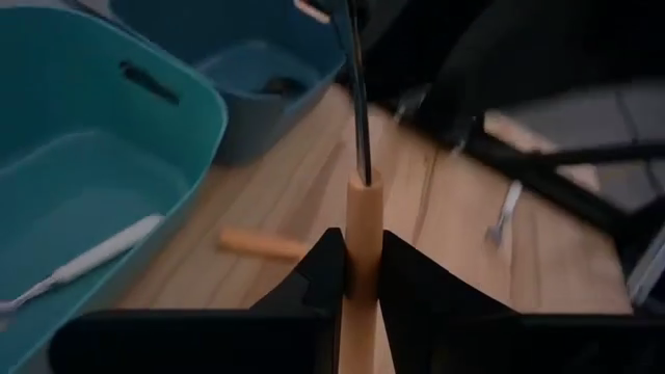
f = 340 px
Prompt: depth of the fork at (364, 222)
Reply in plain English.
Response: In this image, the depth of the fork at (364, 222) is roughly 3.5 inches.

Prompt: Camera-to-spot at (23, 108) range? Reply in plain English.
Response: The spot at (23, 108) sits 11.1 inches from the camera.

Prompt: How far do you reckon the spot at (18, 300) is from the fork at (364, 222)? Reply in plain English.
Response: Straight-line distance, the spot at (18, 300) to the fork at (364, 222): 11.3 inches.

